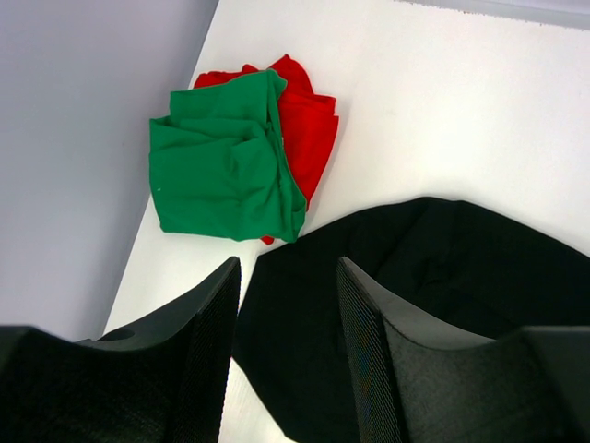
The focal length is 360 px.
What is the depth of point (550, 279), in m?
0.425
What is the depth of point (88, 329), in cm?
57.3
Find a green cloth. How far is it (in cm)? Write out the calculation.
Pixel: (222, 182)
Edges: (210, 87), (235, 239)
Span in pixels = √((235 − 210)² + (239 − 87)²) = 154 px
Actual span ≈ 21.2 cm
Depth = focal length × actual span ÷ span in pixels = 360 × 21.2 ÷ 154 = 49.6 cm
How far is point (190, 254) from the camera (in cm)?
54.3
